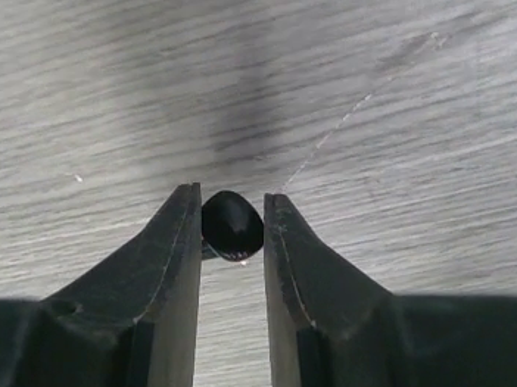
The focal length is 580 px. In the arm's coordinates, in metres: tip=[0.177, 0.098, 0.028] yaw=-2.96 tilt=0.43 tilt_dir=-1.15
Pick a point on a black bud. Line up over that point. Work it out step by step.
Black bud: at (231, 225)
Going straight down, the gripper lands at: (231, 207)
Offset right in the image ≈ 0.001 m
Offset up in the image ≈ -0.002 m
Image right, in the arm's axes = (cos(yaw), sin(yaw)) = (cos(-2.96), sin(-2.96)) = (-0.984, -0.181)
Image up, in the arm's axes = (-sin(yaw), cos(yaw)) = (0.181, -0.984)
Move = offset right * image right + offset up * image up = 0.001 * (-0.984, -0.181) + (-0.002) * (0.181, -0.984) = (-0.001, 0.002) m
New position = tip + move = (0.177, 0.098) + (-0.001, 0.002) = (0.176, 0.100) m
Distance to move = sqrt((-0.001)^2 + 0.002^2) = 0.002 m
Lined up already (within 0.02 m)? 0.002 < 0.02, so yes
